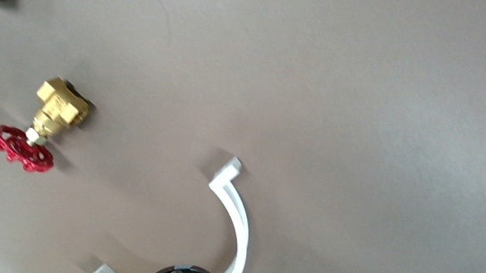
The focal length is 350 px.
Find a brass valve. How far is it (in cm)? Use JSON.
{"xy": [65, 108], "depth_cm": 27.5}
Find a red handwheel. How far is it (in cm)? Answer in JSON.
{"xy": [35, 157], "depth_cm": 28.8}
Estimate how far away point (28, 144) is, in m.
0.290
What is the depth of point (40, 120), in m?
0.278
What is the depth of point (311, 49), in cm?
24.8
